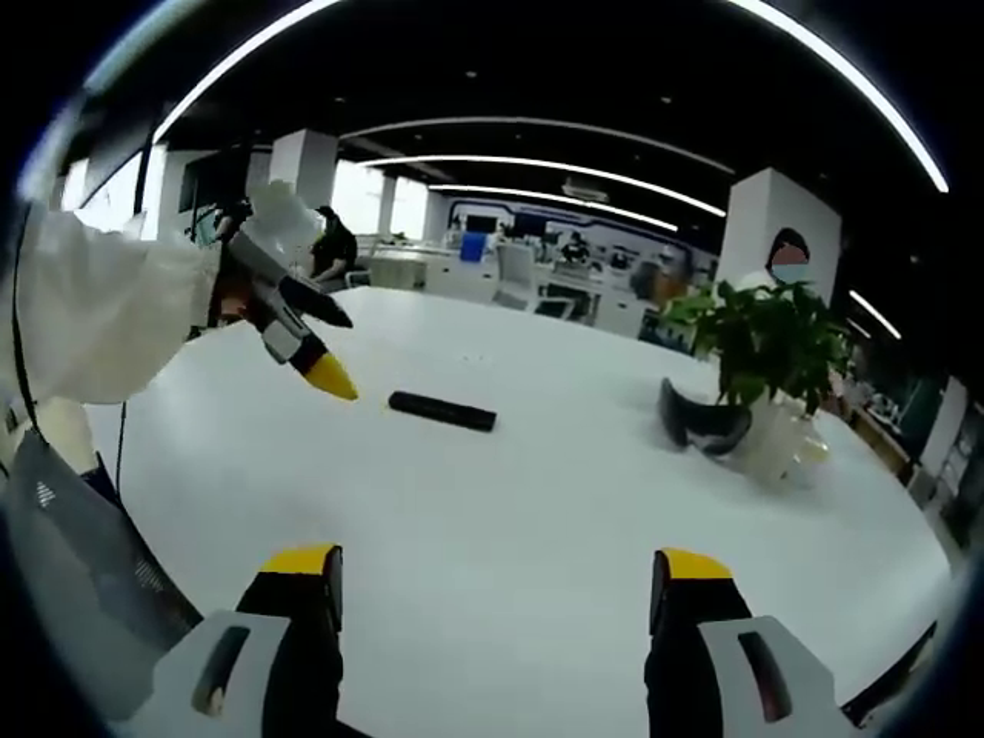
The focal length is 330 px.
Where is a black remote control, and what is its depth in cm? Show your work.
Pixel: (477, 418)
Opposite edges: (389, 398), (494, 423)
Apparent span = sqrt((494 - 389)^2 + (423 - 398)^2) = 108 px
True span ≈ 15.2 cm
Depth = focal length * true span / apparent span = 330 * 15.2 / 108 = 46.4 cm
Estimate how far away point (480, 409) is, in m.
0.446
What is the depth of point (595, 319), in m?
2.468
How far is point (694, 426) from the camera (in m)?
0.456
